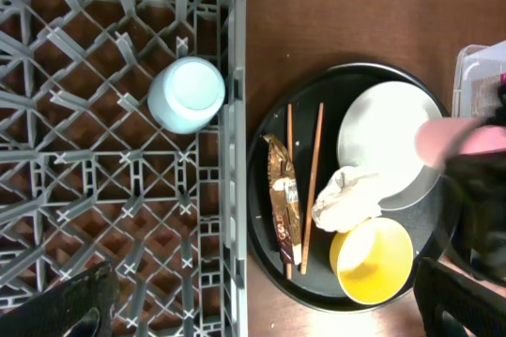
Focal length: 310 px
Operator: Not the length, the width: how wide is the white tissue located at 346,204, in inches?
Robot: Maybe 3.3 inches.
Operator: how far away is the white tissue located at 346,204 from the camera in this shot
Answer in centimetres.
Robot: Around 39.1 centimetres.
